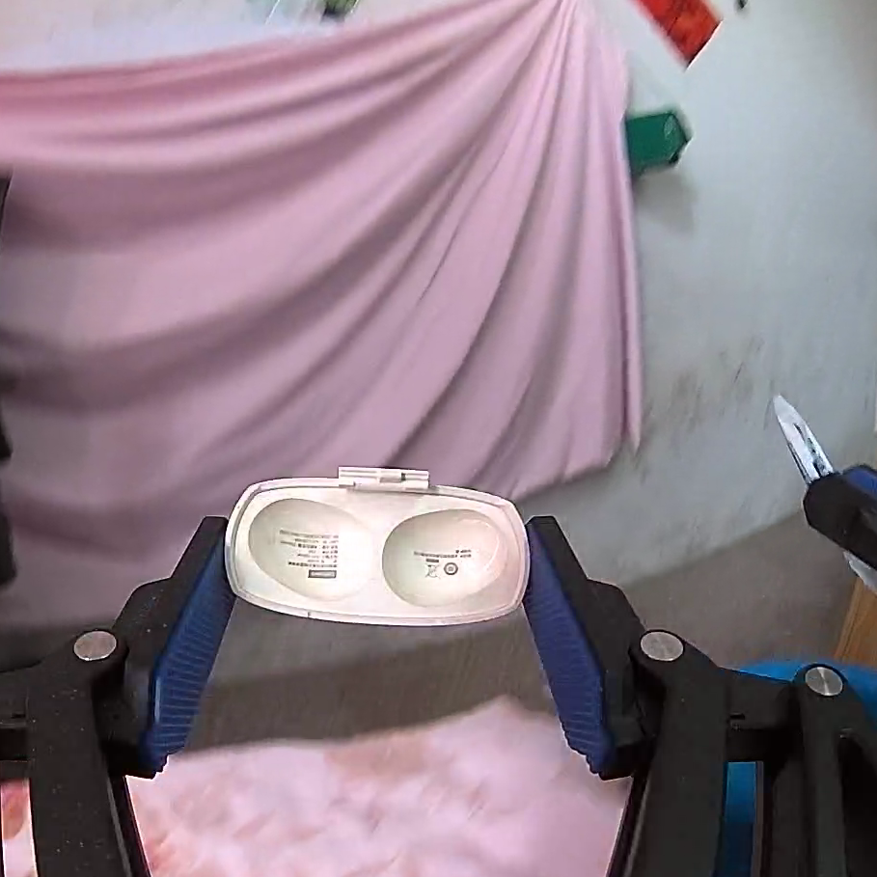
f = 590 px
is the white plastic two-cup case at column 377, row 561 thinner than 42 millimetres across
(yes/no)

Yes.

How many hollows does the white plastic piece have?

It has two hollows.

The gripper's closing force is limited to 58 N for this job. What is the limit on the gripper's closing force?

The closing force is limited to 58 N.

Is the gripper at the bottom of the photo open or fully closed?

The gripper is partly open, with its jaws on either side of an object.

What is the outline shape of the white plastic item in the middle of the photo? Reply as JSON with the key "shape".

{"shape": "rounded rectangle"}

